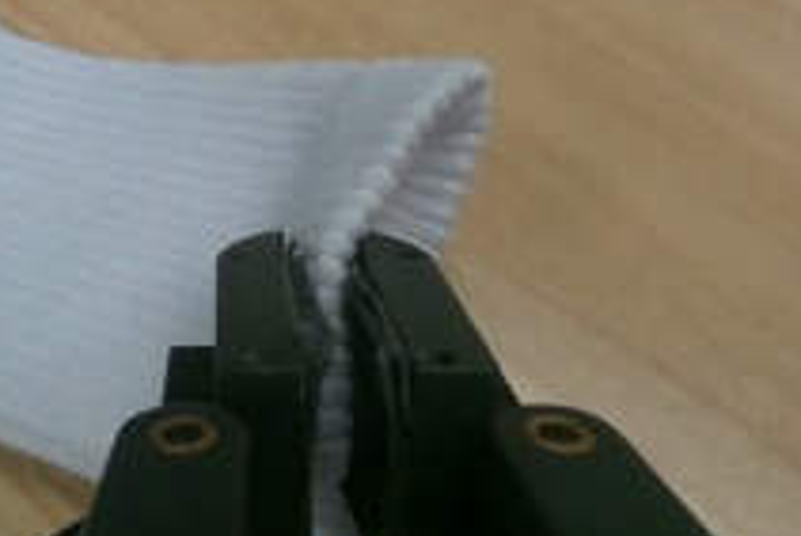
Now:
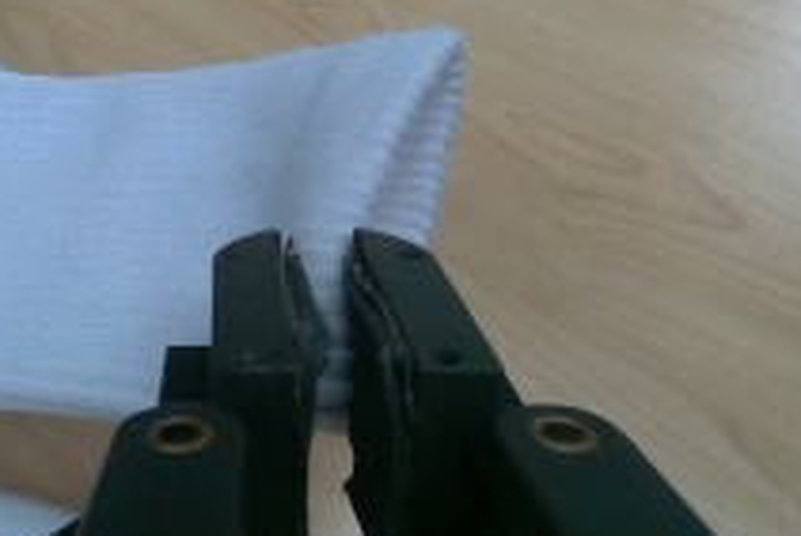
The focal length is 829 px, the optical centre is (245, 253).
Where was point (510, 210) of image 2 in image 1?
out of view
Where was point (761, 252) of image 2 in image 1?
out of view
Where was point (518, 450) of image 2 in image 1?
on the gripper
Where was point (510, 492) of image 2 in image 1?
on the gripper
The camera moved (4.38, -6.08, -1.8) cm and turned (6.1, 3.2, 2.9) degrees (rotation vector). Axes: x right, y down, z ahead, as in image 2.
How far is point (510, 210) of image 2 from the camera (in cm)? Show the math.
Same point in image 1: out of view, so can't triangulate
Depth ≈ 20.4 cm
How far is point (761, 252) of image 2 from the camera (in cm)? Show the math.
Same point in image 1: out of view, so can't triangulate
Depth ≈ 19.4 cm
